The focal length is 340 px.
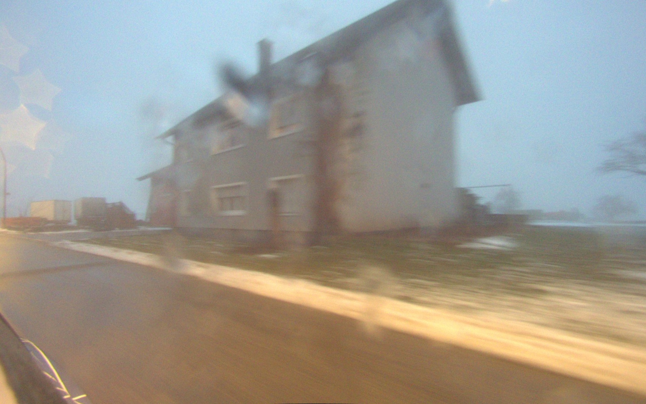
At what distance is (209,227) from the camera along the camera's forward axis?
15.4 m

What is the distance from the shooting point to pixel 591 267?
559 centimetres

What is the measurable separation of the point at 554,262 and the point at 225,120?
6590mm

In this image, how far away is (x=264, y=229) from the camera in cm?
1256

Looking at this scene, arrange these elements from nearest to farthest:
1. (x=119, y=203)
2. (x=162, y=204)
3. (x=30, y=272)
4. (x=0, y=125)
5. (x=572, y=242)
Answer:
(x=0, y=125) → (x=30, y=272) → (x=572, y=242) → (x=119, y=203) → (x=162, y=204)

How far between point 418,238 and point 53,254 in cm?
1136

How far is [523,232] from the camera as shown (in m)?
10.8

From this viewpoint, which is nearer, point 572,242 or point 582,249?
point 582,249

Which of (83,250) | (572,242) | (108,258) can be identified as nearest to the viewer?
(572,242)

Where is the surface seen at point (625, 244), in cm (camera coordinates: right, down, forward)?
(738, 102, 805)

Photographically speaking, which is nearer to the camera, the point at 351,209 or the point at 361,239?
the point at 361,239

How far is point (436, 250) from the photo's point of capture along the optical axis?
7.32 metres

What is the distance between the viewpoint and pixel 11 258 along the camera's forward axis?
33.0 feet

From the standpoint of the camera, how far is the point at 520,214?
15583 millimetres

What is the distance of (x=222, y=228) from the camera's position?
14.6 metres

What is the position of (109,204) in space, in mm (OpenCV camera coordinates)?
(-16580, 273, 26696)

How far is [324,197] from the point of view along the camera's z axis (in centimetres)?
1037

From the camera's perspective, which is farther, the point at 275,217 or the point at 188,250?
the point at 275,217

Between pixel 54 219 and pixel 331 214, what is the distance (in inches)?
1266

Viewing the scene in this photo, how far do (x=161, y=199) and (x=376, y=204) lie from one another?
25.0m

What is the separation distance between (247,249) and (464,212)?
14.0 m

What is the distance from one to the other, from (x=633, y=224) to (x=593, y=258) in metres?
16.6

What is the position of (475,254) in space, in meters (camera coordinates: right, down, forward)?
(3.25, 1.08, 6.94)
